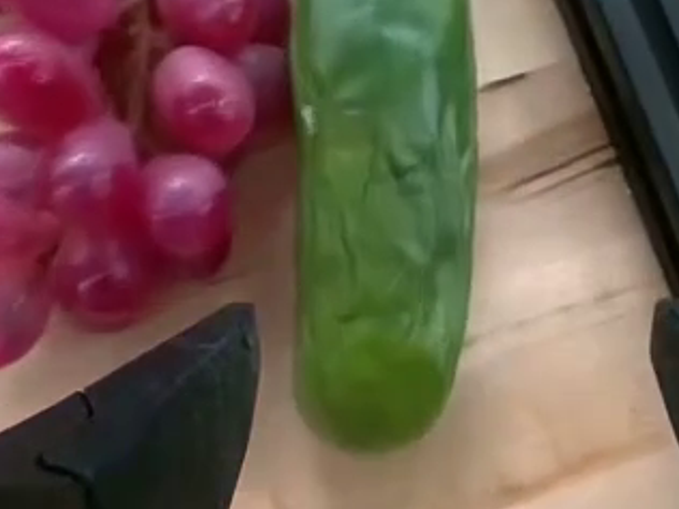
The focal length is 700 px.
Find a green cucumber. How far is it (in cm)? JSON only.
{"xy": [383, 125], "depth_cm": 12.6}
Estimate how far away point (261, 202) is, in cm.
16.0
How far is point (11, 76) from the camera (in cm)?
11.9
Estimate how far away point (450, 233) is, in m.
0.128
